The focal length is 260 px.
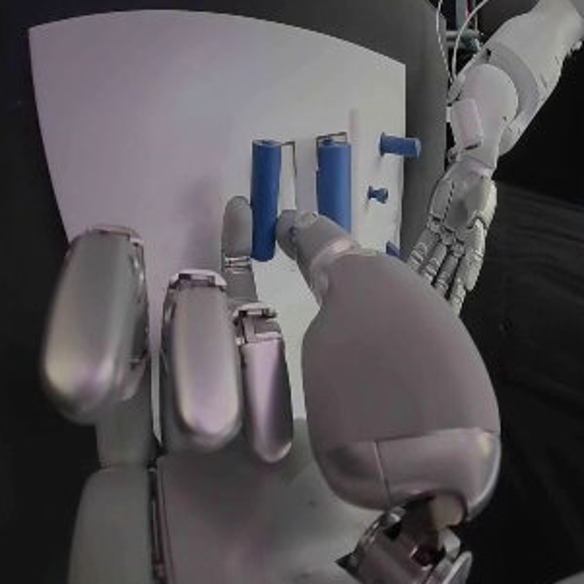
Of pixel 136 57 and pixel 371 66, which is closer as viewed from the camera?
pixel 136 57

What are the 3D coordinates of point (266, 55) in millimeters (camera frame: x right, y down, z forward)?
(-16, -124, 143)

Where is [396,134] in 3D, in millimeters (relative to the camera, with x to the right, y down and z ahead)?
(144, -170, 314)

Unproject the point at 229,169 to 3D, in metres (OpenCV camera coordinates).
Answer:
(-0.037, -0.058, 0.147)

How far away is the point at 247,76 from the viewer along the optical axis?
138 mm

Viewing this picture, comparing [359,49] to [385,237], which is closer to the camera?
[359,49]

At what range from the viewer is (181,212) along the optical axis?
0.432 ft

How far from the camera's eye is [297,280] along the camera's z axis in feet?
0.73

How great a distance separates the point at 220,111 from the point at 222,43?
0.110ft

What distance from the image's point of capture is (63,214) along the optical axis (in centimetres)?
8.6

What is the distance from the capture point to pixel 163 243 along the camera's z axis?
0.13m

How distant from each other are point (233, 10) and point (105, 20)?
0.08 m

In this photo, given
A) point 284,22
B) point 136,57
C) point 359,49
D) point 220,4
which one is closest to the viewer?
point 136,57

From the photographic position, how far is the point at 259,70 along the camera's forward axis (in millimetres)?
142

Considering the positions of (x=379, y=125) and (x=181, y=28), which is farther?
(x=379, y=125)

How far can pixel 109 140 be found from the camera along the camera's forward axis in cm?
9.4

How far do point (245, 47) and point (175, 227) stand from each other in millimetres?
99

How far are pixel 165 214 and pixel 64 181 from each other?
5.3 centimetres

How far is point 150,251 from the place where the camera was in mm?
124

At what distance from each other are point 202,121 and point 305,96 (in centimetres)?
8.9

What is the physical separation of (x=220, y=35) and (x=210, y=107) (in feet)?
0.12

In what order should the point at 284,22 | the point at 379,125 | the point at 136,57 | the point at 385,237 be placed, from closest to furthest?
1. the point at 136,57
2. the point at 284,22
3. the point at 379,125
4. the point at 385,237

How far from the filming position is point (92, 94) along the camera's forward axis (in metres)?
0.08
